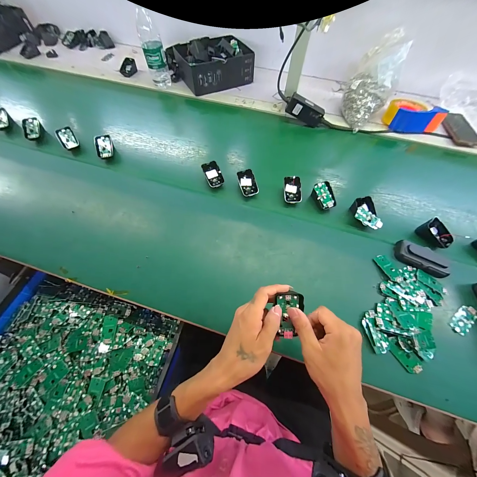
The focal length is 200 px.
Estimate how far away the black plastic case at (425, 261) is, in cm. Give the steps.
Opposite edges: (394, 246), (450, 271)
True span ≈ 13.4 cm
Span in pixels = √((450 − 394)² + (271 − 246)²) = 61 px
Depth = focal length × true span / span in pixels = 200 × 13.4 / 61 = 43.9 cm
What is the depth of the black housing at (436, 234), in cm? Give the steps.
Opposite edges: (423, 223), (448, 247)
True span ≈ 8.1 cm
Span in pixels = √((448 − 423)² + (247 − 223)²) = 35 px
Depth = focal length × true span / span in pixels = 200 × 8.1 / 35 = 46.3 cm
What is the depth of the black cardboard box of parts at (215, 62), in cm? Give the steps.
Opposite edges: (178, 72), (254, 54)
True span ≈ 29.0 cm
Span in pixels = √((254 − 178)² + (72 − 54)²) = 78 px
Depth = focal length × true span / span in pixels = 200 × 29.0 / 78 = 74.4 cm
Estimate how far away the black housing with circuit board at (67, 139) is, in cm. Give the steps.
Opposite edges: (61, 128), (73, 149)
True span ≈ 7.1 cm
Span in pixels = √((73 − 61)² + (149 − 128)²) = 24 px
Depth = focal length × true span / span in pixels = 200 × 7.1 / 24 = 59.2 cm
